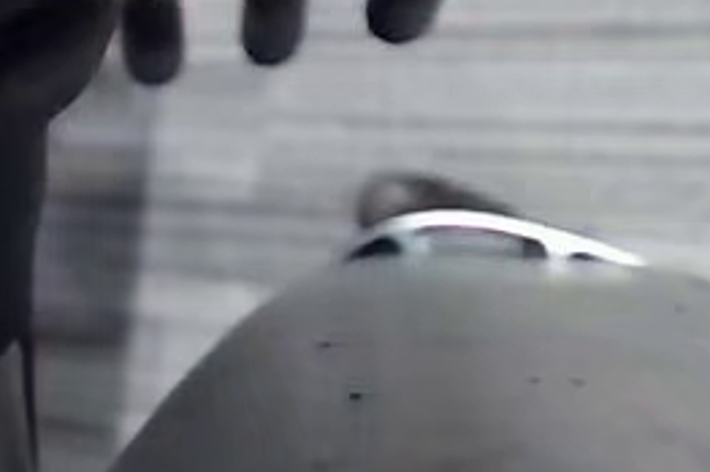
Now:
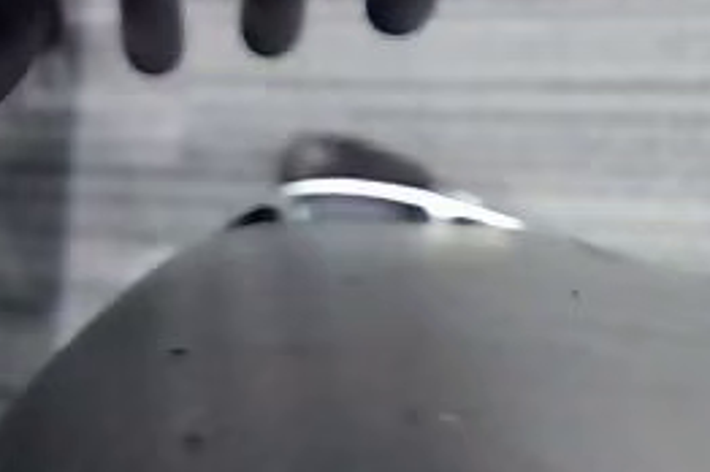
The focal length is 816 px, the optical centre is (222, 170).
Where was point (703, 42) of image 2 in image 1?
out of view
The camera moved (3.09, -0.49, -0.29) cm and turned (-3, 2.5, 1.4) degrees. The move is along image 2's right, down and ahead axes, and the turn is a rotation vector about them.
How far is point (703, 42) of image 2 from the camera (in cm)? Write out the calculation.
In image 1: out of view, so can't triangulate
Estimated depth ≈ 52.8 cm
